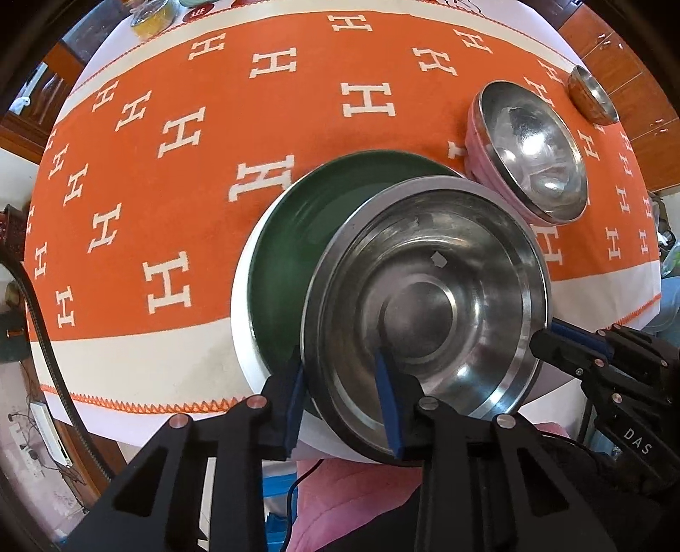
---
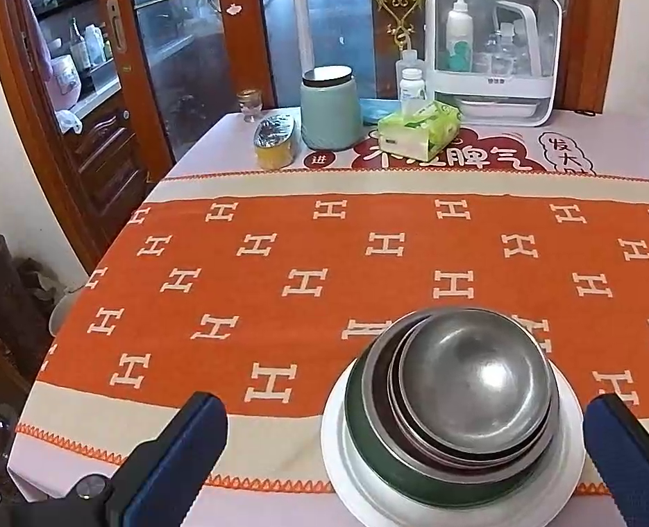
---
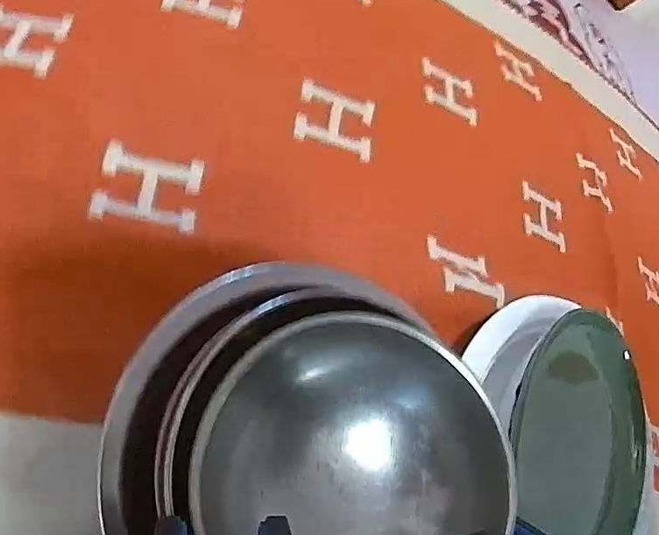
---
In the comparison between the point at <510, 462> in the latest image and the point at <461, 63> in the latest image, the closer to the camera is the point at <510, 462> in the latest image.
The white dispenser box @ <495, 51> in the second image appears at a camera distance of 70 centimetres.
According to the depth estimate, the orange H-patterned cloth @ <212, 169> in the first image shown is 18 centimetres from the camera.
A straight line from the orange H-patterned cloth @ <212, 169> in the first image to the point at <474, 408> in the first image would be 26 centimetres long.
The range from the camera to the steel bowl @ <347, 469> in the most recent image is 16 centimetres.
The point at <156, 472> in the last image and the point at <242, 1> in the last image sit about 28 centimetres from each other.
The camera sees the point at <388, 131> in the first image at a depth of 19 centimetres.
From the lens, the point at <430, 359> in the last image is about 17 centimetres away.
